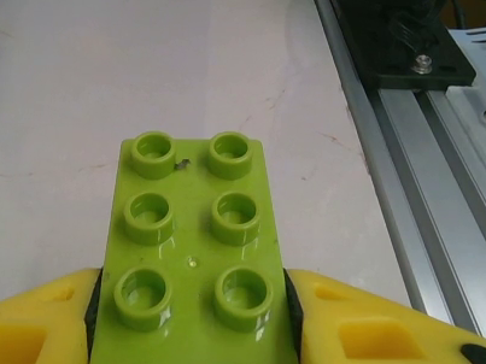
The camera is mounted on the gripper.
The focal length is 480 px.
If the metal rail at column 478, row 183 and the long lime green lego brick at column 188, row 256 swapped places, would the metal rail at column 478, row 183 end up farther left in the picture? yes
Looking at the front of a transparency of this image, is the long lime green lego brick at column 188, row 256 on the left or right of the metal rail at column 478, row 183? left
